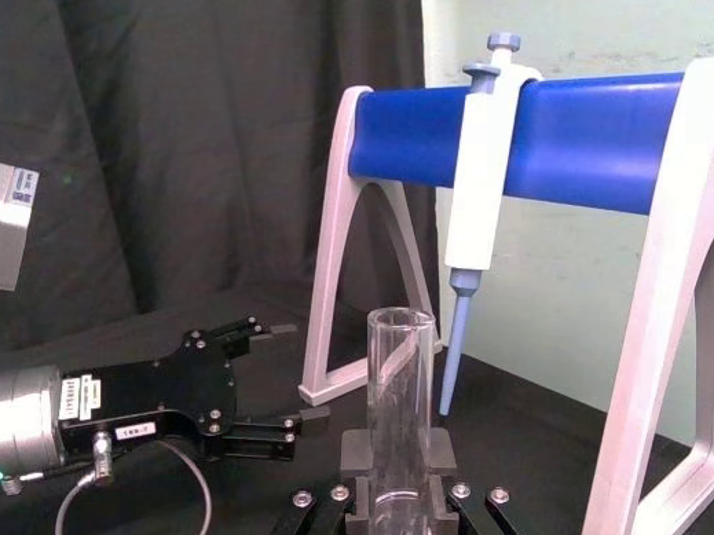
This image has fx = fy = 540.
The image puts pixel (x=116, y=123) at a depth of 66.5 cm.
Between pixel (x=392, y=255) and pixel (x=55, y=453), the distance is 70.4 cm.
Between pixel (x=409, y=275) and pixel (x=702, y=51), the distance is 40.6 cm.
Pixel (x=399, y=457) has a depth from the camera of 14.2 cm.
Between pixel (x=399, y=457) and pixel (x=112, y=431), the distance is 22.0 cm.
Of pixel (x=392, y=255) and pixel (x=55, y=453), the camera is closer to pixel (x=55, y=453).
